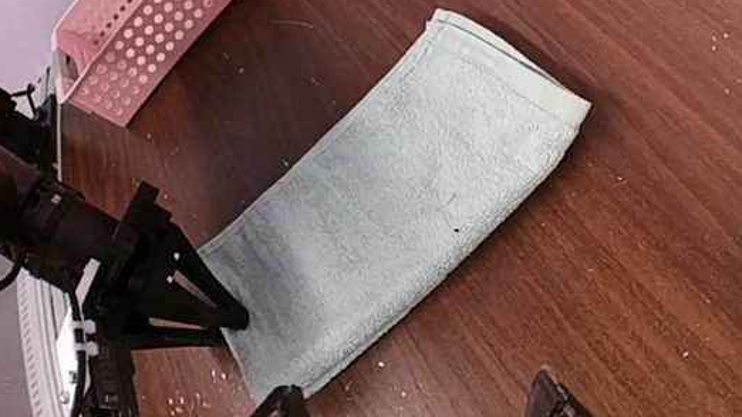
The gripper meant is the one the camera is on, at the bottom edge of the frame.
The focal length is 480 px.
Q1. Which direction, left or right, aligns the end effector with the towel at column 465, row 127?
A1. right

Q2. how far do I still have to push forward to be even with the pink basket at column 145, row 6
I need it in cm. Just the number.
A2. 35.7

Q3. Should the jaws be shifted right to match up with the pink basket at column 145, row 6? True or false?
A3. False.

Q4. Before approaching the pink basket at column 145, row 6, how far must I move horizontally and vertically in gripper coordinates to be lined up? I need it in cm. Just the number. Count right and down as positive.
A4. [-25.6, -5.5]

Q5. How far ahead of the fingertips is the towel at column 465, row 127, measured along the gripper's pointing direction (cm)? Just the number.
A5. 19.8

